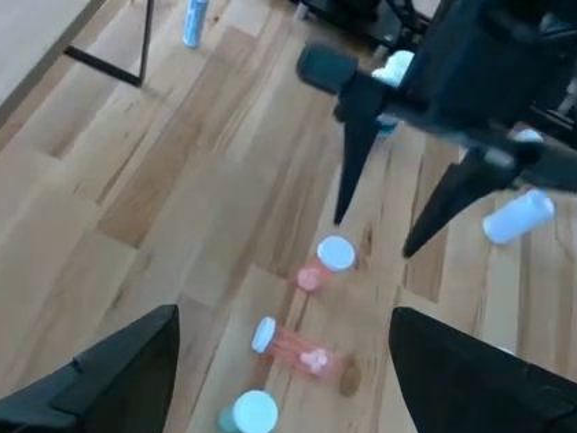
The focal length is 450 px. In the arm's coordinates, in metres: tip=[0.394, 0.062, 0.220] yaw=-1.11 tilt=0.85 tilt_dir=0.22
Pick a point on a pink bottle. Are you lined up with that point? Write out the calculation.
Pink bottle: at (334, 260)
Going straight down, the gripper lands at: (179, 424)
Error right in the picture ≈ 0.098 m
Error up in the picture ≈ 0.112 m
Picture right, in the arm's axes = (cos(yaw), sin(yaw)) = (cos(-1.11), sin(-1.11)) = (0.445, -0.896)
Picture up, in the arm's axes = (-sin(yaw), cos(yaw)) = (0.896, 0.445)
Move = error right × picture right + error up × picture up = 0.098 × (0.445, -0.896) + 0.112 × (0.896, 0.445) = (0.144, -0.038) m
Target = tip + move = (0.394, 0.062) + (0.144, -0.038) = (0.538, 0.024) m
Length of the move = √(0.144² + (-0.038)²) = 0.149 m
Lined up (within 0.02 m)? 0.149 ≥ 0.02, so no
